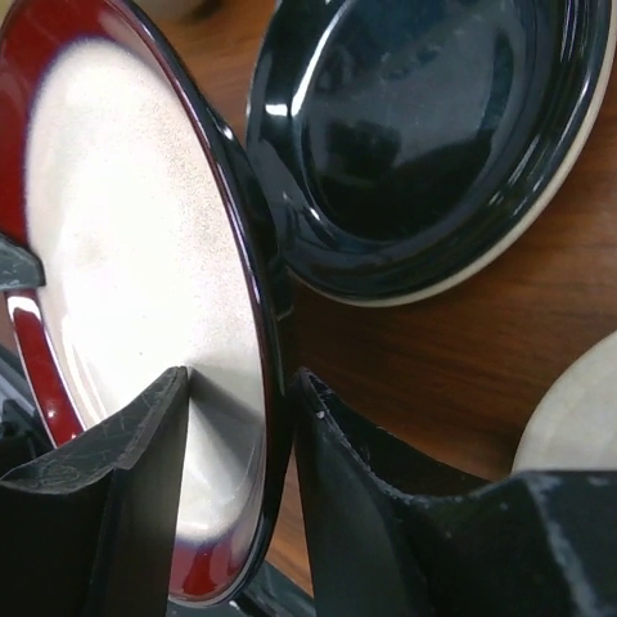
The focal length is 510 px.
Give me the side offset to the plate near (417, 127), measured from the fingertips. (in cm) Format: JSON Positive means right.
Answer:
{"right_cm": 6.4}
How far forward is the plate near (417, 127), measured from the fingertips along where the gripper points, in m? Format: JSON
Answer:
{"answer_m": 0.086}
